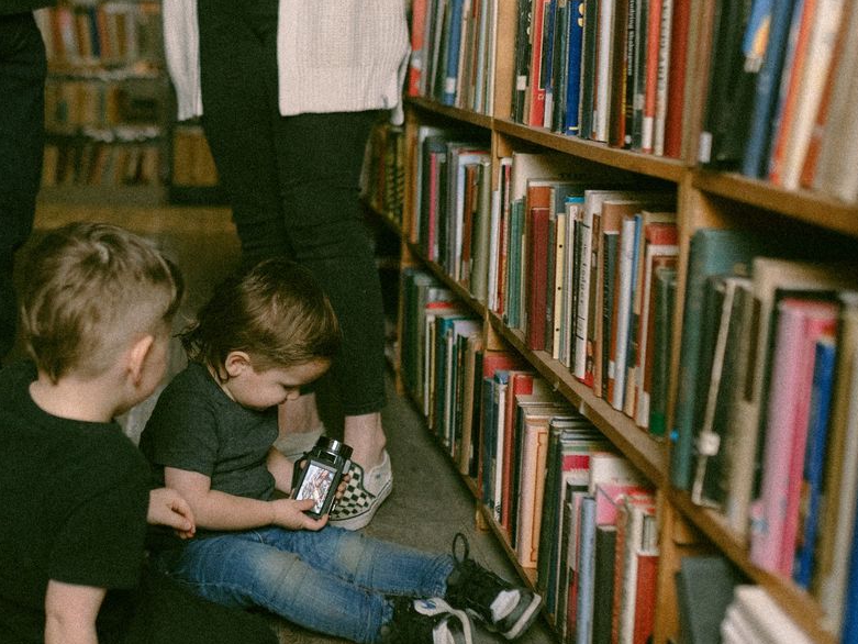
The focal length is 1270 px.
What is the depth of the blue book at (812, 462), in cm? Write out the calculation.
Edges: (829, 337), (802, 586)
Actual size ≈ 19.6 cm
Size in pixels = sqrt((829 - 802)^2 + (586 - 337)^2) = 250 px
Depth = focal length * actual size / size in pixels = 1270 * 19.6 / 250 = 99.6 cm
